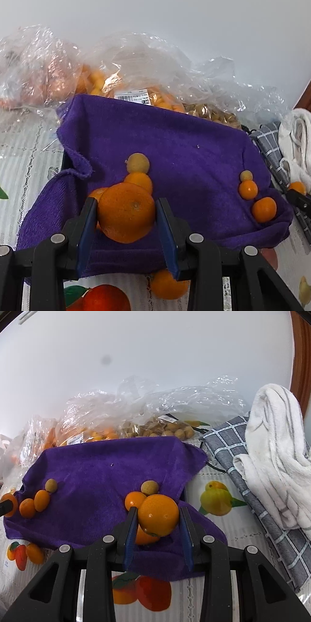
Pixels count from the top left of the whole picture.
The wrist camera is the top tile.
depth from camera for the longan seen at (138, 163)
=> 0.207 metres
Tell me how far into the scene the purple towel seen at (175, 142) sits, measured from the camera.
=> 0.295 metres
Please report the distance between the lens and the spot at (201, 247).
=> 0.071 metres
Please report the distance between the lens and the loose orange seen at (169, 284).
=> 0.134 metres
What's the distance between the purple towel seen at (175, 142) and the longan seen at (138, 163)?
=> 0.106 metres
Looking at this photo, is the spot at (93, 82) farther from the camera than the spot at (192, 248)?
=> yes
